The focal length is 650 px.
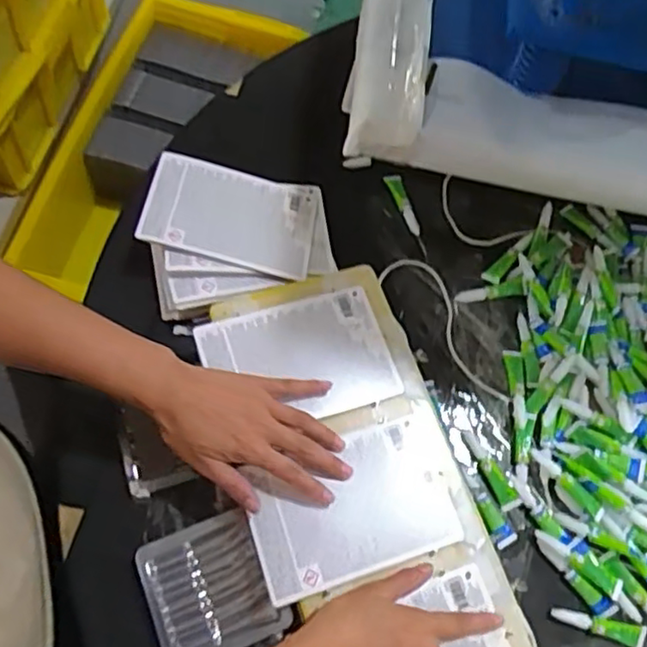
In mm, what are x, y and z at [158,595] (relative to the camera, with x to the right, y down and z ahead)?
(-135, 222, 527)

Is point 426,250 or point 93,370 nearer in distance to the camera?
point 93,370

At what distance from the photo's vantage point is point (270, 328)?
601 millimetres

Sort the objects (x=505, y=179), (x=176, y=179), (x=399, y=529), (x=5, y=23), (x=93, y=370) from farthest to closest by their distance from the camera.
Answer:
(x=5, y=23), (x=176, y=179), (x=505, y=179), (x=399, y=529), (x=93, y=370)

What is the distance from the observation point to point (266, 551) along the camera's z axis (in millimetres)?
526

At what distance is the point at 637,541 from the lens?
0.586 metres

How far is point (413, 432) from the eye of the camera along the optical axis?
579mm

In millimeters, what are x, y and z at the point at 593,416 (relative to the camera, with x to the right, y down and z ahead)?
(257, 88, 615)

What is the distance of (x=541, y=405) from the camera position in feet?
2.052

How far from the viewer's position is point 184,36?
106.7cm

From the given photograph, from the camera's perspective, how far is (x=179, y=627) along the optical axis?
20.47 inches

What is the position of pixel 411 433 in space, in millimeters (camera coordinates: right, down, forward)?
(79, 99, 578)

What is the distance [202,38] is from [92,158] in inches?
11.67

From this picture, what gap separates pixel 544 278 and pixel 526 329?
0.067 m

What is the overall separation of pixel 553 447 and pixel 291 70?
1.920 feet

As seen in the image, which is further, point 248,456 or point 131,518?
point 131,518

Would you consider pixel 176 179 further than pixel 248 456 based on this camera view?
Yes

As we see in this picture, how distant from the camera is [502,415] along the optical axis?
2.077ft

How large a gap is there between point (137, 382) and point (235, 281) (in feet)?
0.566

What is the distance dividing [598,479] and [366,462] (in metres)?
0.220

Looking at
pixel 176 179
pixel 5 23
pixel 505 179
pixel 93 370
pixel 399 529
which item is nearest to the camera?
pixel 93 370

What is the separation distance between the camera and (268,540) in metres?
0.529

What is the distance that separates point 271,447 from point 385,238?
11.73 inches
